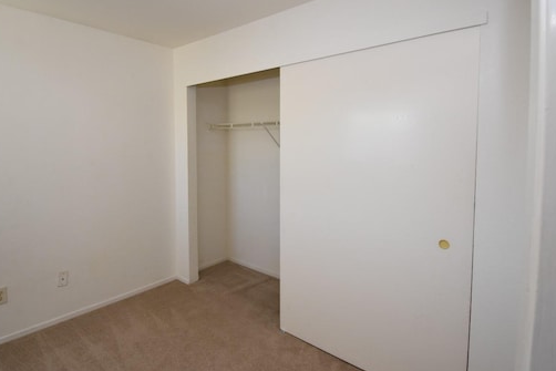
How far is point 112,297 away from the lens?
277cm

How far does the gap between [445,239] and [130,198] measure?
8.49 feet

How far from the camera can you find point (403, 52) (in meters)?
1.76

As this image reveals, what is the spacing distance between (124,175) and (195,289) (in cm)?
136

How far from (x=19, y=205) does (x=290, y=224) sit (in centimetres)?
207

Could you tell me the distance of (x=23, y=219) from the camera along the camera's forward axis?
7.07ft

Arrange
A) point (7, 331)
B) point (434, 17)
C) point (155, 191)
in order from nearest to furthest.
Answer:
point (434, 17), point (7, 331), point (155, 191)

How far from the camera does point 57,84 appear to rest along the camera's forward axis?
7.31 ft

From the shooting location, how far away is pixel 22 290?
7.22 ft

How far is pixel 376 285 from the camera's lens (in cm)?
201

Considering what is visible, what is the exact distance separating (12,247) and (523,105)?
10.9ft

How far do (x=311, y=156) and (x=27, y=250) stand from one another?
7.53 feet

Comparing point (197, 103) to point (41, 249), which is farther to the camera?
point (197, 103)

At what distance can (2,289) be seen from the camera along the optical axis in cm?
210

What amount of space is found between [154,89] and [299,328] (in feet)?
8.39

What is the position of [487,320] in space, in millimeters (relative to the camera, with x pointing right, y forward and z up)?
(1051, 1686, -676)

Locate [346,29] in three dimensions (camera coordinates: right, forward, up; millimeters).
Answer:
(431, 1924, 1012)

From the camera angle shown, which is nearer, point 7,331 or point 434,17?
point 434,17

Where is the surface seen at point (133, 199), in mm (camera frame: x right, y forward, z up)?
(-1432, 2852, -137)

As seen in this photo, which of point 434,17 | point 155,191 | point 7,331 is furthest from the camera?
point 155,191

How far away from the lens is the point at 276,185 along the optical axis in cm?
338

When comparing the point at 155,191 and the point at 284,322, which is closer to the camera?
the point at 284,322

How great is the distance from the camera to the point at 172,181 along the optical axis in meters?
3.20
